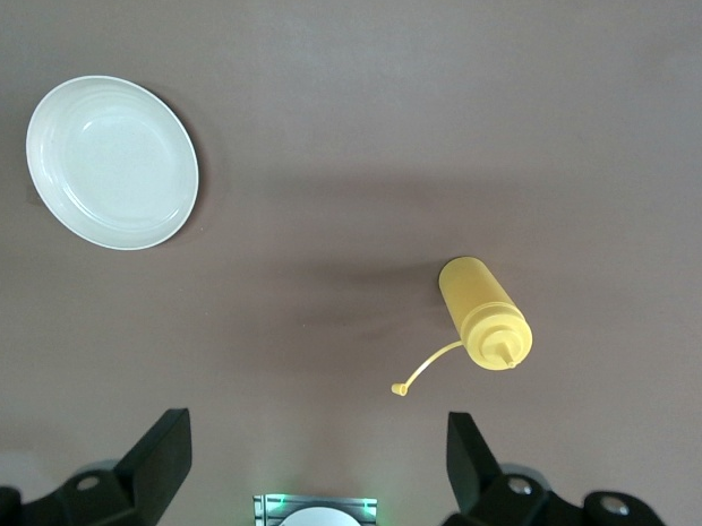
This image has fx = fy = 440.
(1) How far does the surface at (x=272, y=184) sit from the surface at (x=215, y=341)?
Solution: Just about 23.5 centimeters.
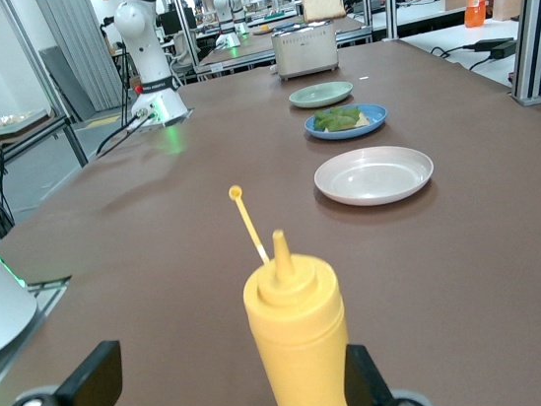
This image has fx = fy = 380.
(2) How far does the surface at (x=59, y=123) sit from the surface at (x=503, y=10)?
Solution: Just about 224.6 centimeters.
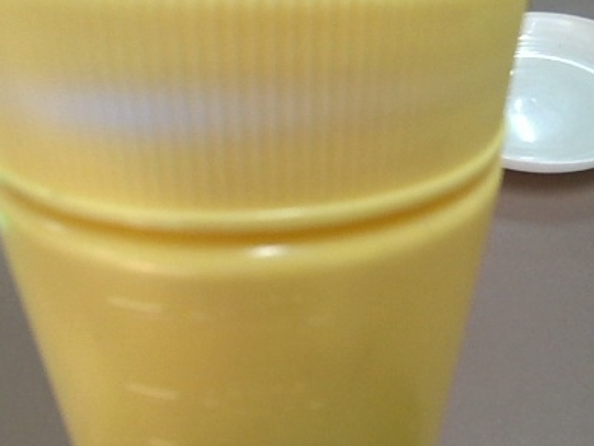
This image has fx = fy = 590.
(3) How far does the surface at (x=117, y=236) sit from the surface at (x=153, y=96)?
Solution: Just about 1.6 centimeters.
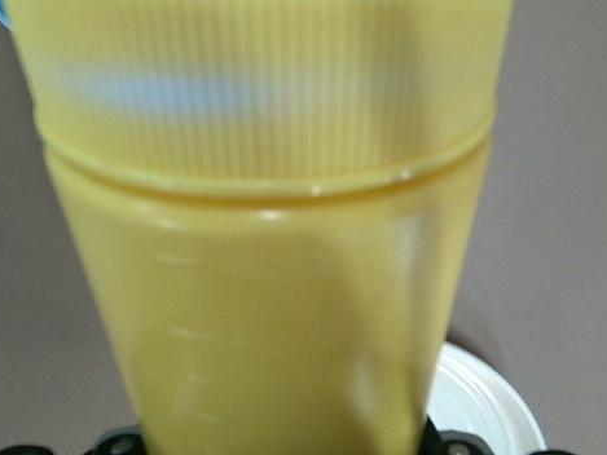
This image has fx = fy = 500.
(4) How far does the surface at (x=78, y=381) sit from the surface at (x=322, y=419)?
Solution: Just about 22.4 centimeters.
